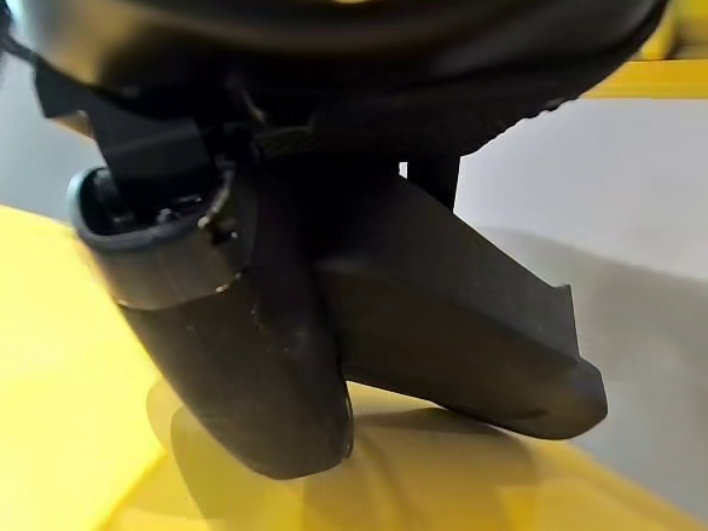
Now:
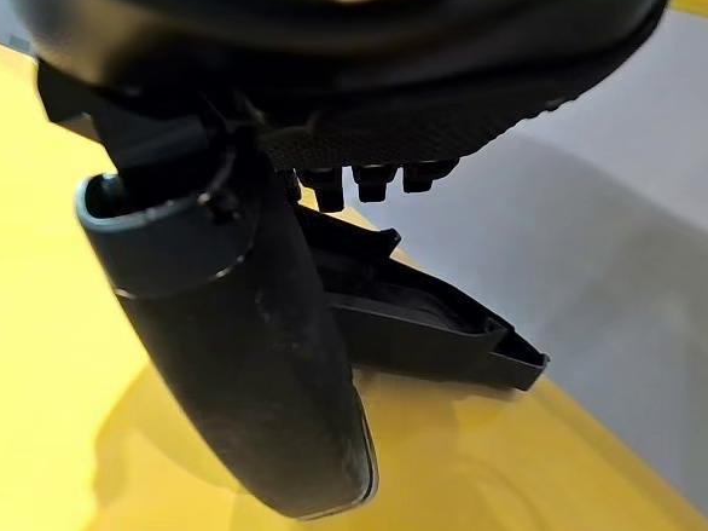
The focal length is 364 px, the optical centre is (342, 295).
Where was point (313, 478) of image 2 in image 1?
moved
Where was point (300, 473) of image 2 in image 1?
moved
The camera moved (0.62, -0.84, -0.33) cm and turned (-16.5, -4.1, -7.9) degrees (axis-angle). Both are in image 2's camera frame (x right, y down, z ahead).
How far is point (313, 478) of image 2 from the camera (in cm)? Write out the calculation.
Match in image 1: it moved, so can't triangulate
Estimated depth ≈ 8.1 cm
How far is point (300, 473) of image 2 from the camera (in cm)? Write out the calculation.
Match in image 1: it moved, so can't triangulate
Estimated depth ≈ 8.0 cm
